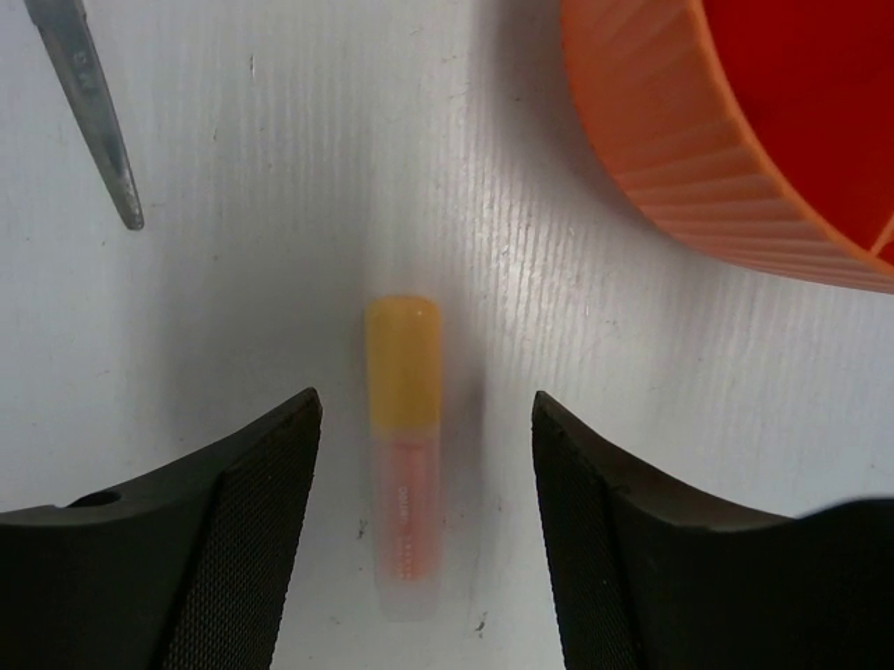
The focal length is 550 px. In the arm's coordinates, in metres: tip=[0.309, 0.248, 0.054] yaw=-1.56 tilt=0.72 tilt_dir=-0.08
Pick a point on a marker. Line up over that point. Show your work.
Marker: pixel (404, 462)
Going straight down, the gripper lands at: (421, 380)
Error right in the image ≈ -0.005 m
Error up in the image ≈ -0.028 m
Image right, in the arm's axes = (cos(yaw), sin(yaw)) = (cos(-1.56), sin(-1.56)) = (0.011, -1.000)
Image up, in the arm's axes = (-sin(yaw), cos(yaw)) = (1.000, 0.011)
Move = error right × image right + error up × image up = -0.005 × (0.011, -1.000) + (-0.028) × (1.000, 0.011) = (-0.028, 0.005) m
Target = tip + move = (0.309, 0.248) + (-0.028, 0.005) = (0.281, 0.253) m
Length of the move = √((-0.028)² + 0.005²) = 0.028 m
Lined up to begin with (within 0.02 m)? 0.028 ≥ 0.02, so no
